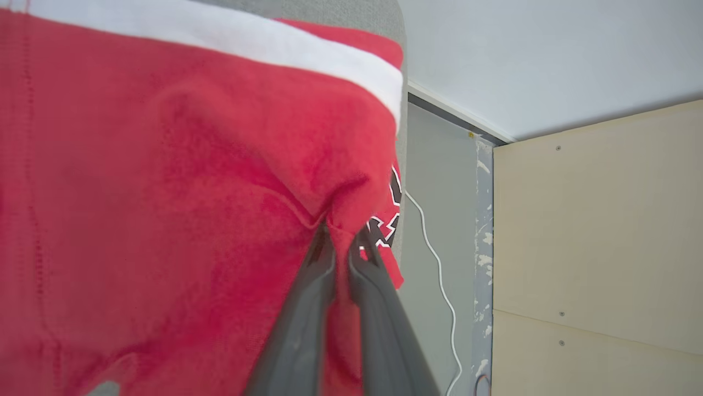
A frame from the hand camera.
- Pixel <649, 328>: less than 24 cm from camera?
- no
